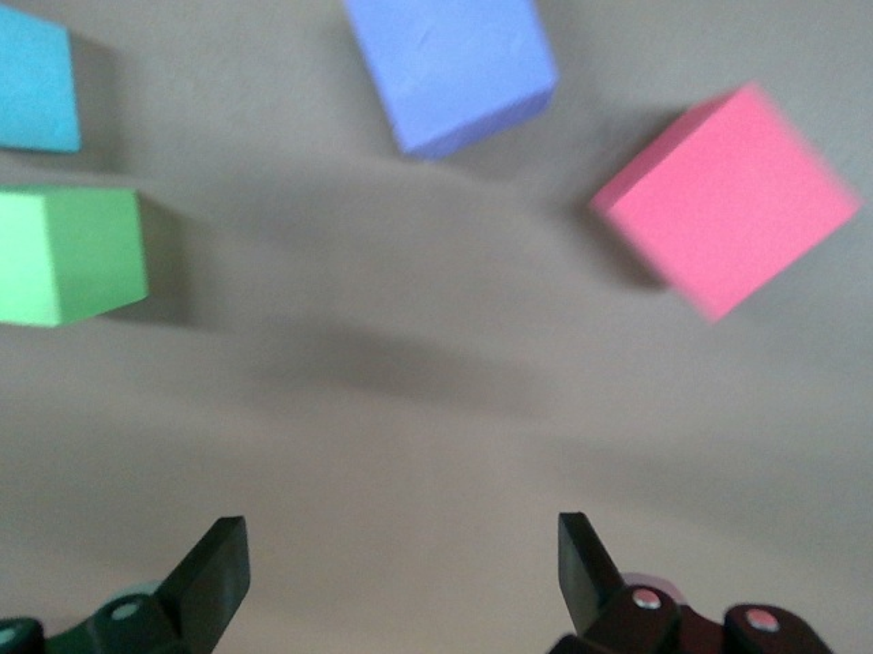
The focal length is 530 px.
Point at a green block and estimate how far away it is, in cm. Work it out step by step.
Position in the image: (71, 241)
Edge pixels: (73, 188), (73, 320)
Span in the image = 320 - 188 = 132 px
Actual span ≈ 6.3 cm
Depth = focal length * actual span / span in the image = 530 * 6.3 / 132 = 25.3 cm
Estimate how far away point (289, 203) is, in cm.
26.9
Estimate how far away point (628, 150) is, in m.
0.239
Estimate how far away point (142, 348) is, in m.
0.305
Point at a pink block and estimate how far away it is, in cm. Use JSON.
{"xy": [729, 196], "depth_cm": 18.1}
